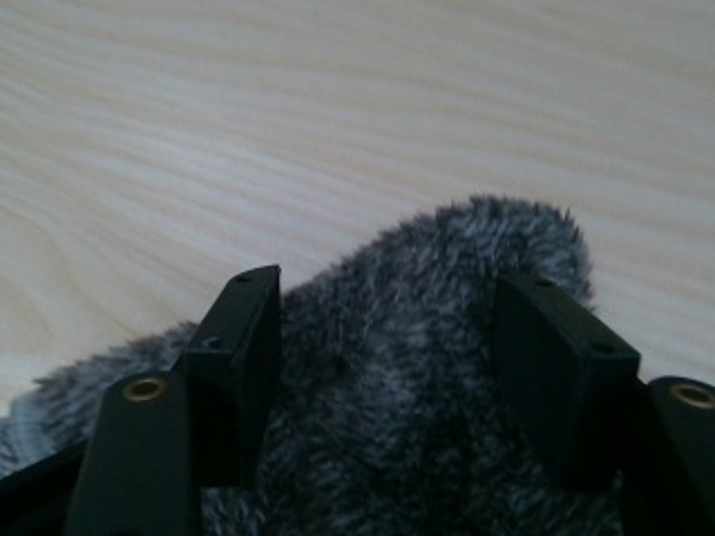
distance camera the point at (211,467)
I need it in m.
Close to 0.073m.
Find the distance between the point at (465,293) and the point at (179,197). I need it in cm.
Just about 9.5cm.
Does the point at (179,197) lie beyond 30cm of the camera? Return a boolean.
false
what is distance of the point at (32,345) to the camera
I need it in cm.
Close to 12.8cm.
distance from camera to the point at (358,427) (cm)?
It's roughly 9.3cm from the lens.
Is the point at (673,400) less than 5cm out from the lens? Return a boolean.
false
